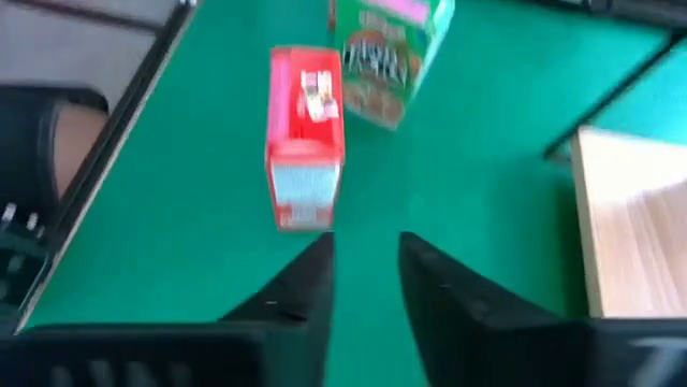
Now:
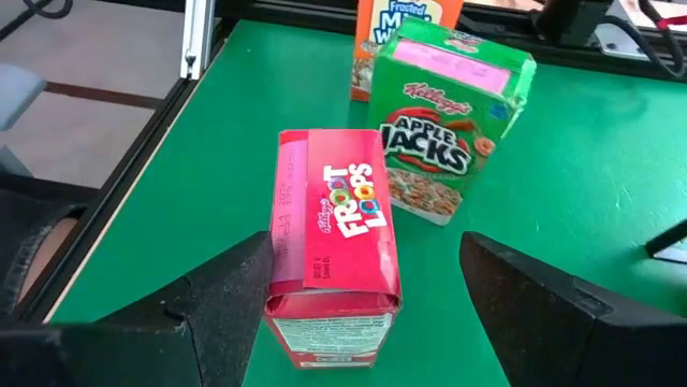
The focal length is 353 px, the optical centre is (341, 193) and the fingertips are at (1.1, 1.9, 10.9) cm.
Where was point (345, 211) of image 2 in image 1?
[313, 102]
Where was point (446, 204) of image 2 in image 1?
[393, 112]
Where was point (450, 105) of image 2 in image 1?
[391, 31]
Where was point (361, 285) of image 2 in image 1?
[318, 139]
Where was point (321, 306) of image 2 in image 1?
[295, 153]
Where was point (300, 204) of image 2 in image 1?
[286, 98]
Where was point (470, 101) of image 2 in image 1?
[404, 28]
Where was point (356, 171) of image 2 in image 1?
[321, 76]
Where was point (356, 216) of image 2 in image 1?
[320, 107]
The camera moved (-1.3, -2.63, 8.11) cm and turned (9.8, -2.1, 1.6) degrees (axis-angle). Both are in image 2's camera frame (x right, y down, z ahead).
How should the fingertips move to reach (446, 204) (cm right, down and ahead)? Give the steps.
In image 1: (393, 112)
Lens distortion: small
Corrected for the turn = (393, 112) rotated by (-9.8, 2.1, -1.6) degrees = (403, 172)
Parallax in x = 403 − 446 = -43 px
Pixels from centre = 403 − 341 = 62 px
Depth = (focal length × move right − pixels from centre × move ahead) ÷ parallax = (353 × (-1.3) − 62 × 8.11) ÷ (-43) = (-458.9 − 502.82) ÷ (-43) = -961.72 ÷ (-43) = 22.4 cm
Right of the camera = (x − centre x) × depth ÷ focal length = (446 − 341) × 22.4 ÷ 353 = 6.7 cm
Down from the camera = (y − centre y) × depth ÷ focal length = (204 − 193) × 22.4 ÷ 353 = 0.7 cm
Offset = (right, down, depth) − fingertips = (6.7, 0.7, 22.4) − (1.1, 1.9, 10.9) = (5.6, -1.2, 11.5) cm
Would the fingertips close on that exact spot? no
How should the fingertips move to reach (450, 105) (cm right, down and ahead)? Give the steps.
In image 1: (391, 31)
Lens distortion: small
Corrected for the turn = (391, 31) rotated by (-9.8, 2.1, -1.6) degrees = (397, 97)
Parallax in x = 397 − 450 = -53 px
Pixels from centre = 397 − 341 = 56 px
Depth = (focal length × move right − pixels from centre × move ahead) ÷ parallax = (353 × (-1.3) − 56 × 8.11) ÷ (-53) = (-458.9 − 454.16) ÷ (-53) = -913.06 ÷ (-53) = 17.2 cm
Right of the camera = (x − centre x) × depth ÷ focal length = (450 − 341) × 17.2 ÷ 353 = 5.3 cm
Down from the camera = (y − centre y) × depth ÷ focal length = (105 − 193) × 17.2 ÷ 353 = -4.3 cm
Offset = (right, down, depth) − fingertips = (5.3, -4.3, 17.2) − (1.1, 1.9, 10.9) = (4.2, -6.2, 6.3) cm
Would the fingertips close on that exact spot? no
